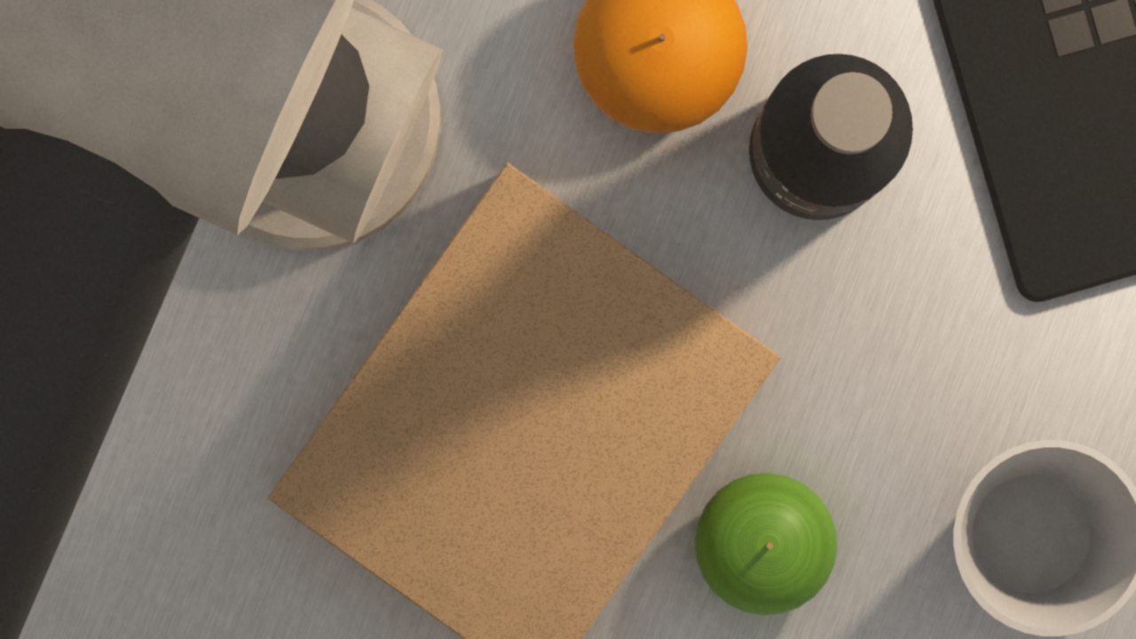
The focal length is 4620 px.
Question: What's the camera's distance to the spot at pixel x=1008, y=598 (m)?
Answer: 1.95 metres

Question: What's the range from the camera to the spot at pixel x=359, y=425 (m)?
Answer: 1.93 metres

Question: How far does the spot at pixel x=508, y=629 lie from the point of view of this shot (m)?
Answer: 1.92 metres

